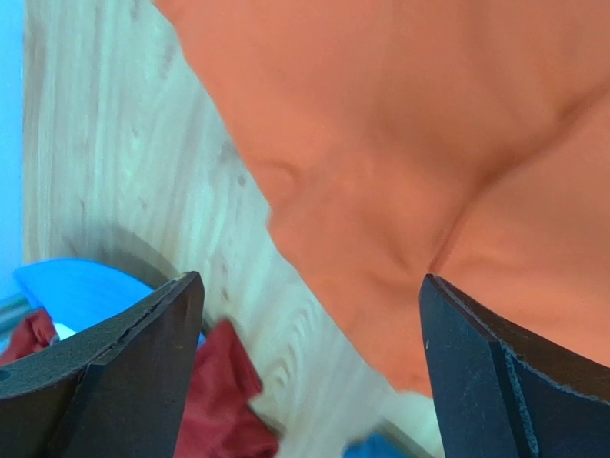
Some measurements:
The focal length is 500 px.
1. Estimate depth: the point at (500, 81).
22.9cm
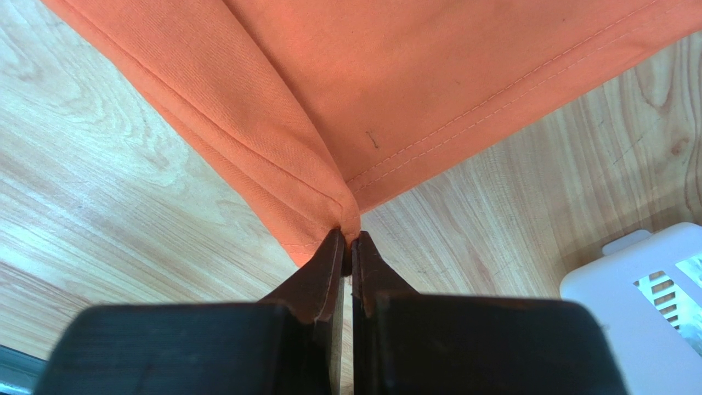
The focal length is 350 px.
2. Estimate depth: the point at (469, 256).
20.4cm
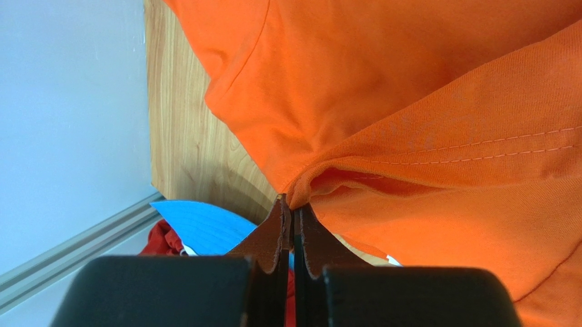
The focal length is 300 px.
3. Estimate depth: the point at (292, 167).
24.5cm
